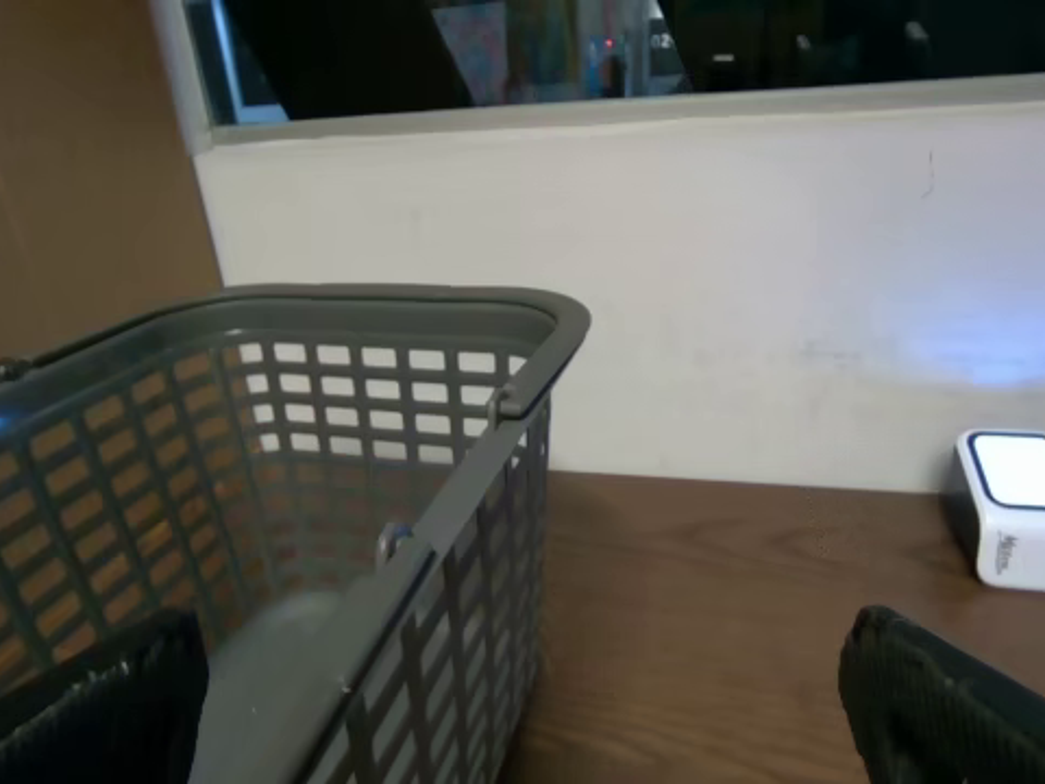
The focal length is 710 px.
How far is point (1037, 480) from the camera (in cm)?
57.5
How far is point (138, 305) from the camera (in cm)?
65.7
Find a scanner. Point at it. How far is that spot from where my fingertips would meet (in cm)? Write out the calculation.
Where the fingertips would meet: pixel (517, 643), depth ≈ 9.5 cm
Scanner: pixel (1028, 512), depth ≈ 55.3 cm
Forward = object depth - fingertip depth = 55.3 - 9.5 = 45.8 cm
Right of the fingertips ≈ 39.9 cm
Down from the fingertips ≈ 6.1 cm
Total distance = √(forward² + right² + down²) = √(45.8² + 39.9² + 6.1²) = 61.0 cm
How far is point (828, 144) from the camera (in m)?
0.59
